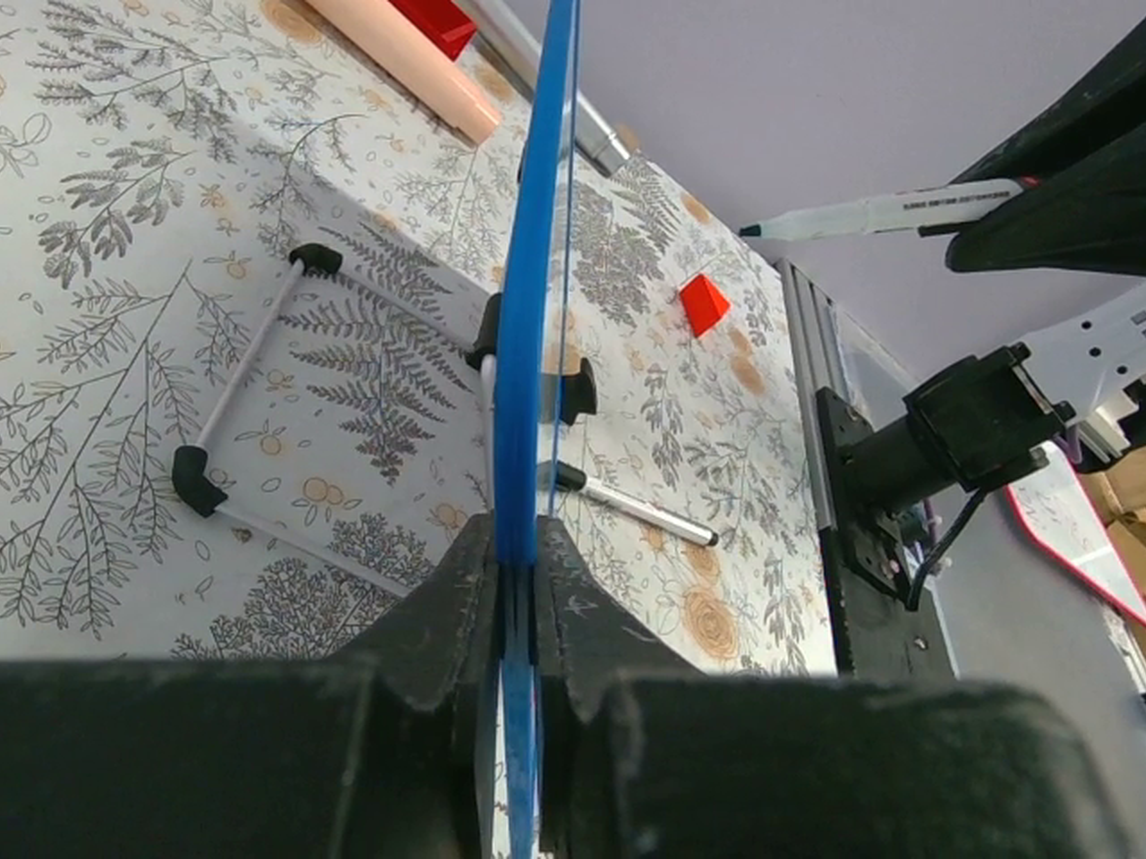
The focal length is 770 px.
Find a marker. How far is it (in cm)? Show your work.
Pixel: (957, 204)
Endpoints: (744, 236), (1015, 195)
Apparent size = sqrt((1015 - 744)^2 + (236 - 195)^2) = 274 px
Actual size ≈ 7.5 cm
Distance from the camera = focal length * actual size / apparent size = 770 * 7.5 / 274 = 21.1 cm
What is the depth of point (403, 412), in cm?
35.0
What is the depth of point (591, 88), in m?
0.74
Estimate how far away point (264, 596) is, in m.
0.26
